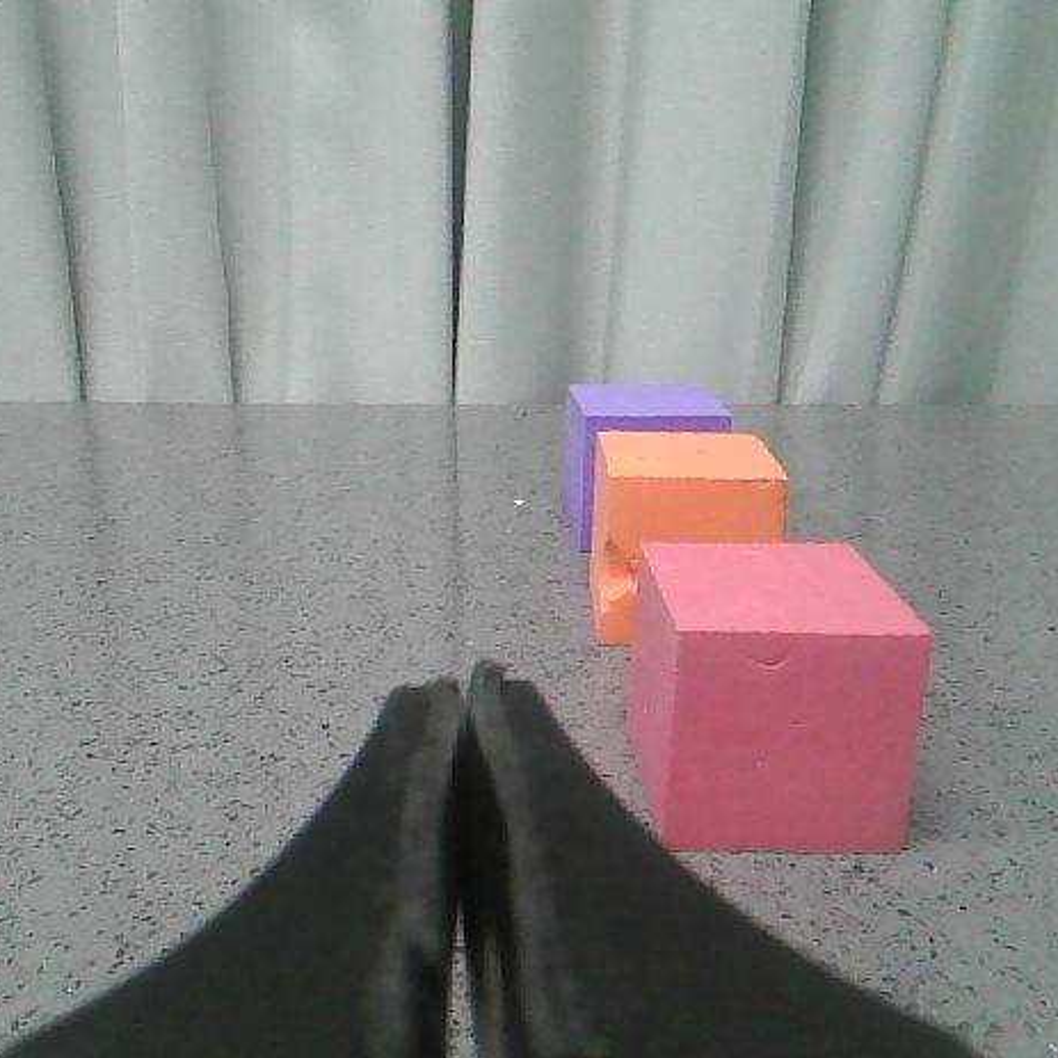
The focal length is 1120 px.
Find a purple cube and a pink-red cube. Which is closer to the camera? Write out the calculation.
Purple cube: at (599, 410), depth ≈ 46.5 cm
Pink-red cube: at (782, 661), depth ≈ 26.2 cm
Compare the depths: 26.2 < 46.5
Closer to the camera: pink-red cube
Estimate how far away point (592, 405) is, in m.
0.474
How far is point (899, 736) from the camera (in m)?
0.268
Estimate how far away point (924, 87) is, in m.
0.674
